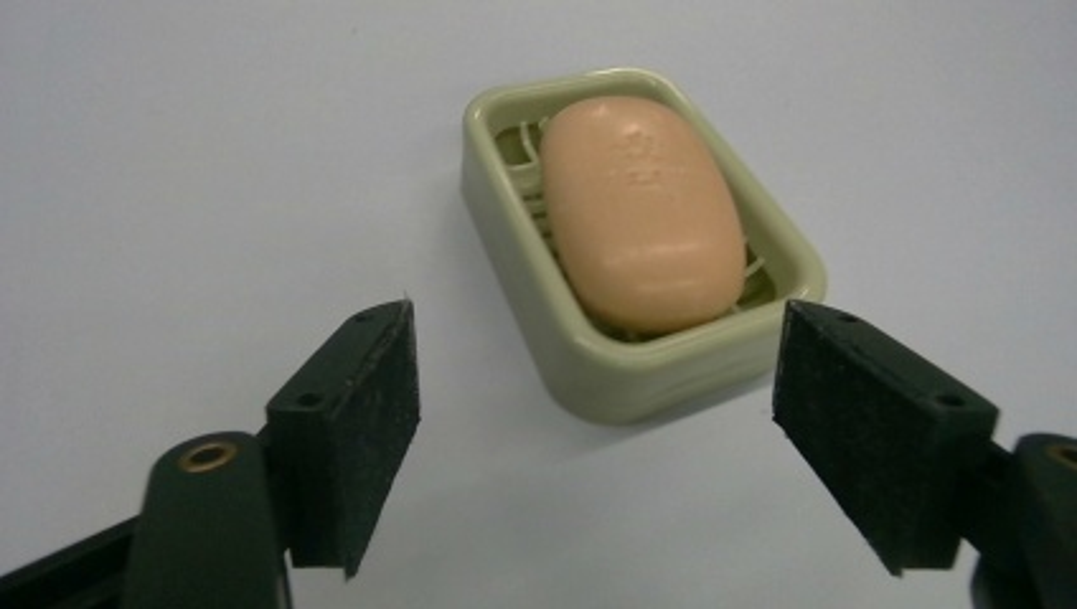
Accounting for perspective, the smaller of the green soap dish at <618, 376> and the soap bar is the soap bar.
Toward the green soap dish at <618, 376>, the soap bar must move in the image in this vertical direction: down.
